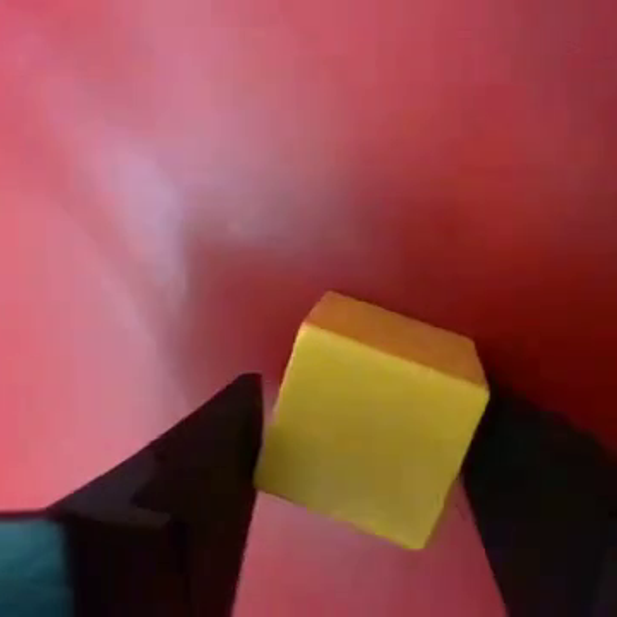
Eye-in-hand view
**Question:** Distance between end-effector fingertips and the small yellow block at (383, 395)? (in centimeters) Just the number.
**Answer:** 2.3

